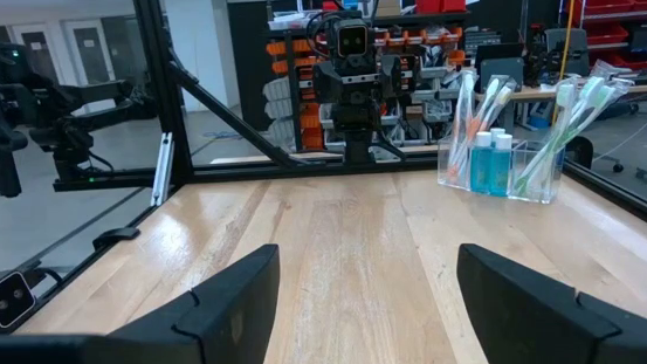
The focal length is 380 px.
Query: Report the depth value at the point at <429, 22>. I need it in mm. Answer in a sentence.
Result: The point at <429, 22> appears at a camera distance of 2064 mm.
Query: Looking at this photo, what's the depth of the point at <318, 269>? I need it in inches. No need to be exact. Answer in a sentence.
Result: From where the picture was taken, the point at <318, 269> is about 17 in away.
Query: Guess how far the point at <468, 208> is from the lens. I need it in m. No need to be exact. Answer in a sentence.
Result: Along the camera's viewing axis, the point at <468, 208> is 0.55 m out.
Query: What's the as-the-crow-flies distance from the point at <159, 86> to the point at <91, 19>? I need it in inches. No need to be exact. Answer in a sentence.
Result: The segment joining the point at <159, 86> and the point at <91, 19> has a length of 178 in.
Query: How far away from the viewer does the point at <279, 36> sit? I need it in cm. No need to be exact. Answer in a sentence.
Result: Measured from the camera, the point at <279, 36> is 247 cm away.
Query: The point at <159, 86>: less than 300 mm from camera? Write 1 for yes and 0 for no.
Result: 0
